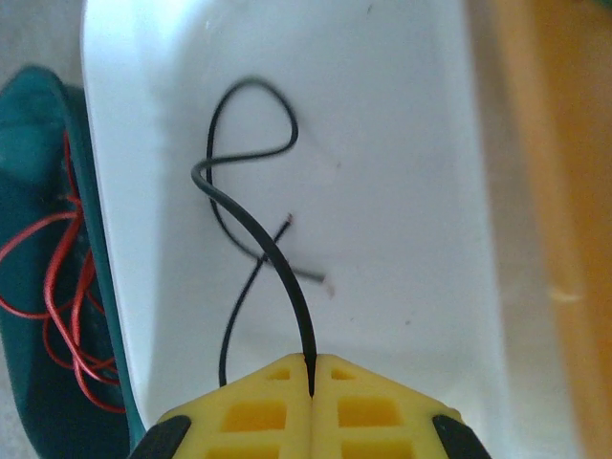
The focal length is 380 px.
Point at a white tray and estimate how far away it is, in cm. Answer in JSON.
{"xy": [379, 182], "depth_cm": 16.4}
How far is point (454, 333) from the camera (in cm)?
15.2
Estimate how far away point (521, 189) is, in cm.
13.6
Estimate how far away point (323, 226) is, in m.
0.18
